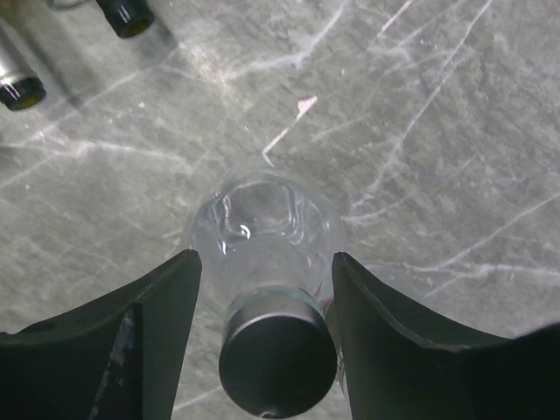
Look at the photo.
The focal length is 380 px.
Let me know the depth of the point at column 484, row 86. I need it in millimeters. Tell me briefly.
Depth: 332mm.
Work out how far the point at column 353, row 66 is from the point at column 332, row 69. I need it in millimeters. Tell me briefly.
About 18mm, straight-line.
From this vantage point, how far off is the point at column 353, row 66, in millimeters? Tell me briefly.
320mm, roughly.
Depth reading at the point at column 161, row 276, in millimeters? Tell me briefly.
That's 114mm.
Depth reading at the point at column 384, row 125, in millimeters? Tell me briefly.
333mm from the camera.
